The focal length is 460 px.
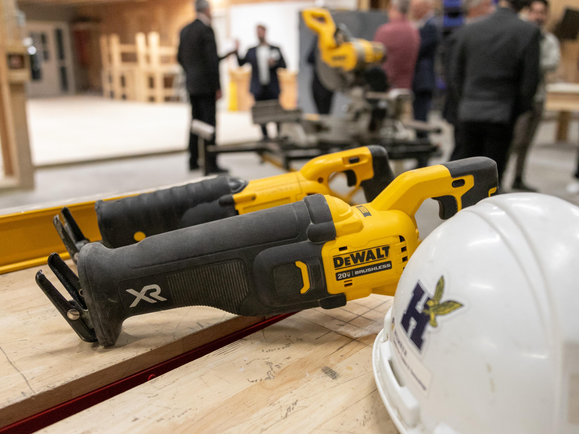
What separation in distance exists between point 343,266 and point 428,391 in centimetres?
42

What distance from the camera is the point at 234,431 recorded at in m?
0.94

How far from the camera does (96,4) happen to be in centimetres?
1539

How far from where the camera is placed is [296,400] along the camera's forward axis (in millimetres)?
1031

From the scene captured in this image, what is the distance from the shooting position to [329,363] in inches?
46.0

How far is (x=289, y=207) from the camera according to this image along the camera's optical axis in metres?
1.19

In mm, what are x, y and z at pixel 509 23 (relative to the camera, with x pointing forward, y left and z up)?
(3038, -1469, 1291)

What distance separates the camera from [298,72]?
8.65 m

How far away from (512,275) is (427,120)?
511cm

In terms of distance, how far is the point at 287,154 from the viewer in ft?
11.0

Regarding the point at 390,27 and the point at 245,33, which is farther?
the point at 245,33

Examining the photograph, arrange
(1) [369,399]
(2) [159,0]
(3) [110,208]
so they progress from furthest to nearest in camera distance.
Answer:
(2) [159,0], (3) [110,208], (1) [369,399]

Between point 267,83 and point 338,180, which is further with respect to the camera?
point 267,83

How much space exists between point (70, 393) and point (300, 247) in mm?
646

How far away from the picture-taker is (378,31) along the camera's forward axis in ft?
16.2

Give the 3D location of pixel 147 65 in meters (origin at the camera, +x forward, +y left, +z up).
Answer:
(12.87, 3.98, 4.25)

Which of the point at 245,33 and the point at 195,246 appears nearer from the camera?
the point at 195,246

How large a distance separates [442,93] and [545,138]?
12.5 feet

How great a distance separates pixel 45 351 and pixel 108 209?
56 cm

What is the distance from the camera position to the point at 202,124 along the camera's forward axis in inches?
122

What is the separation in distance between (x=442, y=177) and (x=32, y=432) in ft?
3.96

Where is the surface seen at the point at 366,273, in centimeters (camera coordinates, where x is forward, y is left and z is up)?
(120, -20, -15)

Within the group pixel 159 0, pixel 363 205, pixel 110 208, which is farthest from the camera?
pixel 159 0
